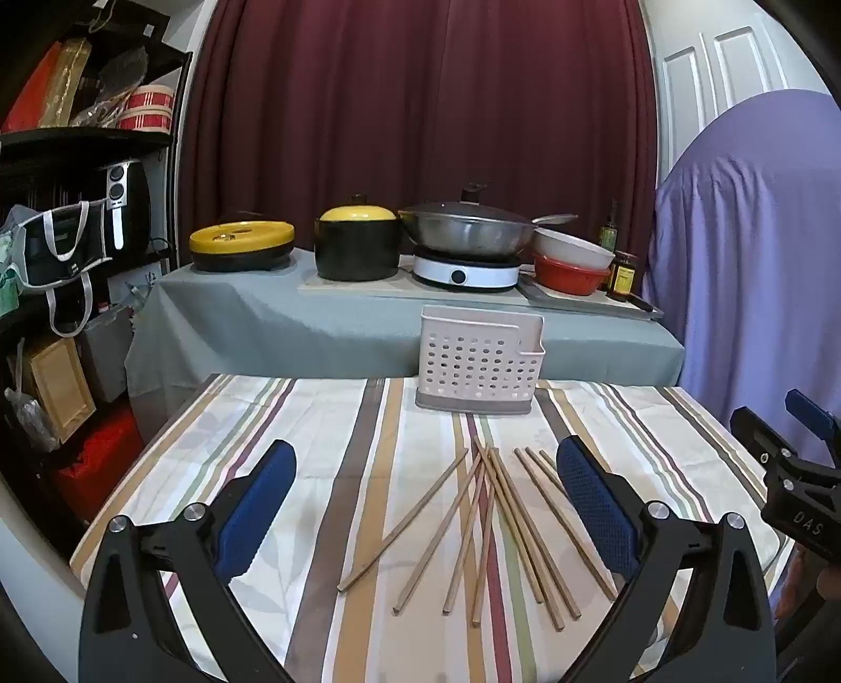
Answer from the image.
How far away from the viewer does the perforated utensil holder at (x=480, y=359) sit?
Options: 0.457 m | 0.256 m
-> 0.457 m
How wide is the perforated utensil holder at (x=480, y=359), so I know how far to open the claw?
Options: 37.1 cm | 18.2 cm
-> 18.2 cm
